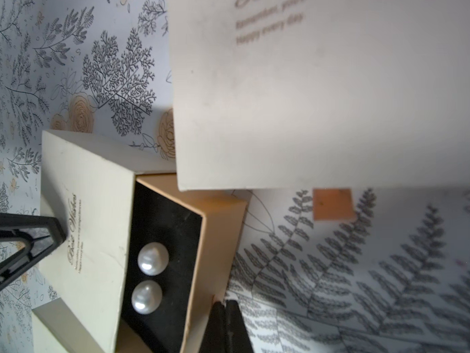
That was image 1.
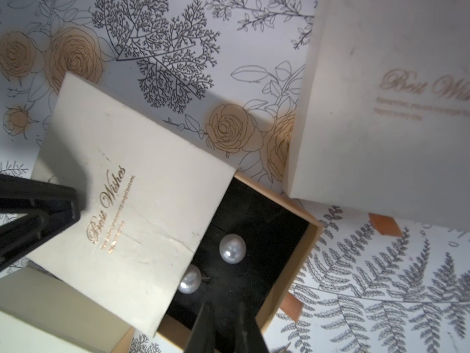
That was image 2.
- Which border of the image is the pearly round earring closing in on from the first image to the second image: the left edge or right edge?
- right edge
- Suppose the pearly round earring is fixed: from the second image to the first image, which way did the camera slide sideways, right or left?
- right
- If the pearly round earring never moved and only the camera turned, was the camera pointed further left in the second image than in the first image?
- yes
